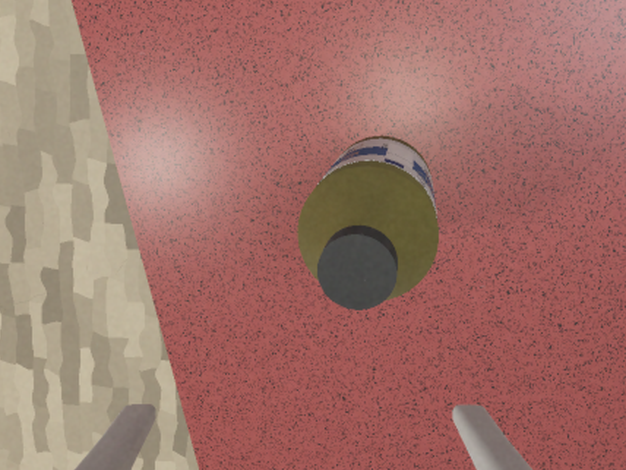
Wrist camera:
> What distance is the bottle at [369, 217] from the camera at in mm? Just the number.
241
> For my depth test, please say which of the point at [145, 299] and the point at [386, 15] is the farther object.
point at [145, 299]
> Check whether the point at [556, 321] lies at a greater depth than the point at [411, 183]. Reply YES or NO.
YES
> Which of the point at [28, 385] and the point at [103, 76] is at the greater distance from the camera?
point at [28, 385]
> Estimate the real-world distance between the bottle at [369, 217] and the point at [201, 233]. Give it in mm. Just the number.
192
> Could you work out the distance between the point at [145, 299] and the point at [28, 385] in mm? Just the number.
128
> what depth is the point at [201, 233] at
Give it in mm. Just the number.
405
